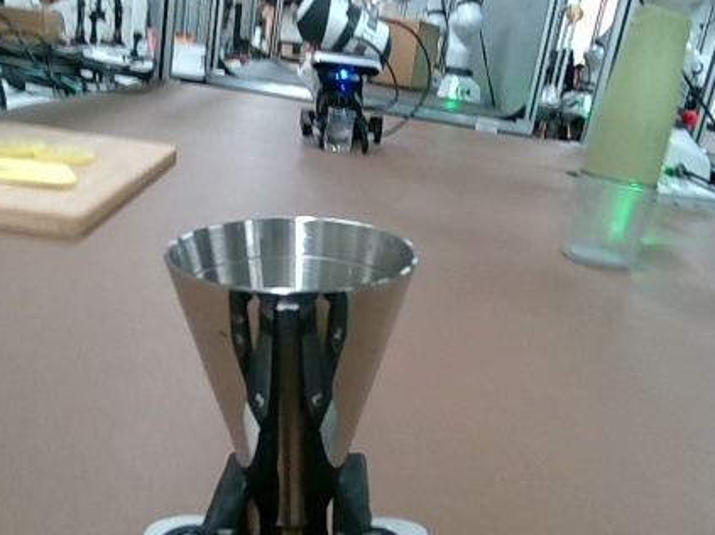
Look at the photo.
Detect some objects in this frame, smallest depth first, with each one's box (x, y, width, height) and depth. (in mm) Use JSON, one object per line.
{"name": "light green cylinder", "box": [583, 5, 108, 182], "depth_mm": 584}
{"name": "clear plastic cup", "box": [563, 172, 93, 96], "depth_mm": 608}
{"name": "clear plastic cup", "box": [323, 106, 32, 48], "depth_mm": 1062}

